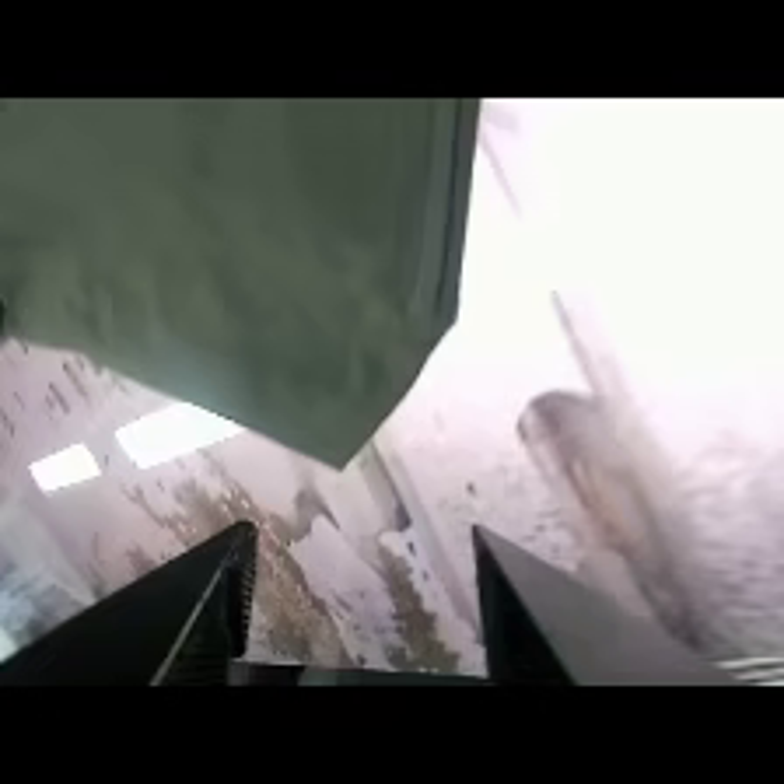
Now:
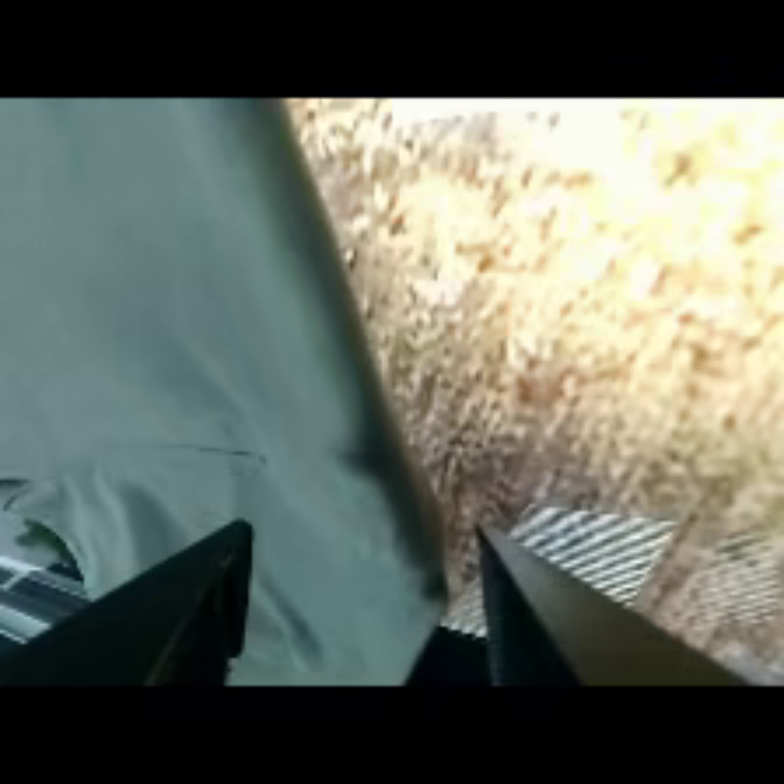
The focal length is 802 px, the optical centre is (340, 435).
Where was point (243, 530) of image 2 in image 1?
on the gripper
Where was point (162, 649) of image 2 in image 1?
on the gripper
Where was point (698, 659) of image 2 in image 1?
on the gripper
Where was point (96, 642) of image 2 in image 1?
on the gripper
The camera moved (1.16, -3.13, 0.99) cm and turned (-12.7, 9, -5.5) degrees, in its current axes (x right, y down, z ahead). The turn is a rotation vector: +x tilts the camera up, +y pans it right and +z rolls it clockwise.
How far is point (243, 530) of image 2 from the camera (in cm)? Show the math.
In image 1: it moves with the camera, so can't triangulate
Depth by eye ≈ 16.1 cm
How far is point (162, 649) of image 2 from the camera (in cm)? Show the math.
In image 1: it moves with the camera, so can't triangulate
Depth by eye ≈ 11.6 cm
